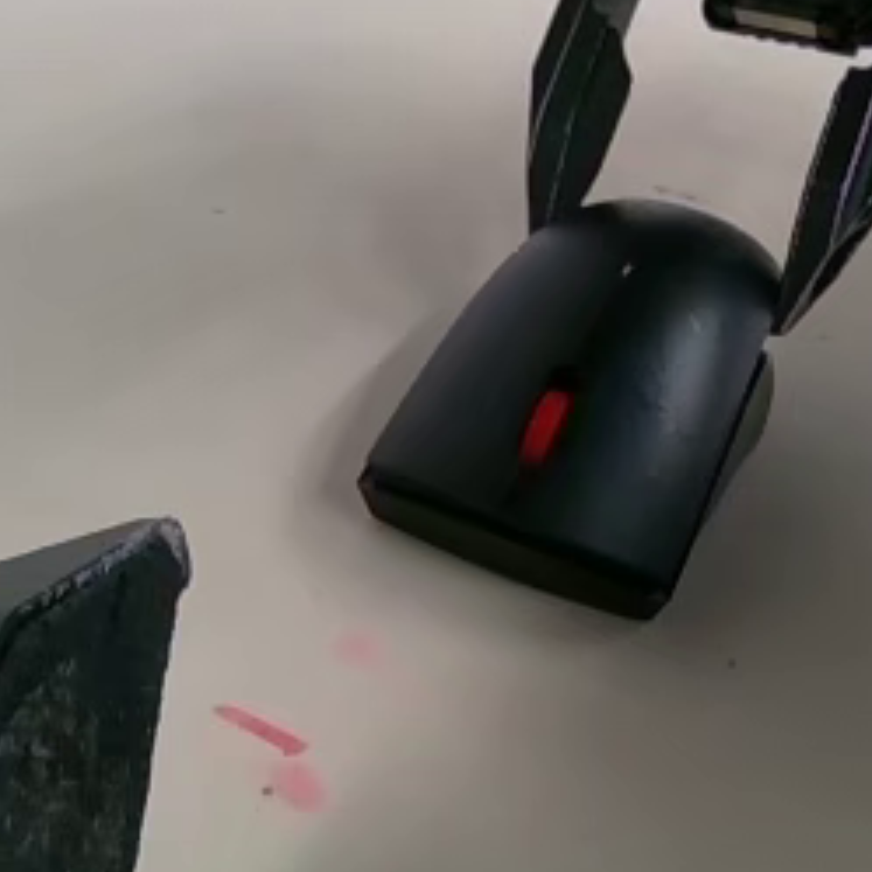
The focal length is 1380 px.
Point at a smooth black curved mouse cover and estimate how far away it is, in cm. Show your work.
Location: (576, 421)
Edges: (456, 320), (732, 465)
Span in the image = √((732 − 456)² + (465 − 320)²) = 312 px
True span ≈ 5.8 cm
Distance from the camera = focal length × true span ÷ span in the image = 1380 × 5.8 ÷ 312 = 25.7 cm
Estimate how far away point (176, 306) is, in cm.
28.8
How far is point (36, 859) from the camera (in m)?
0.073
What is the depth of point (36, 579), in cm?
8.2
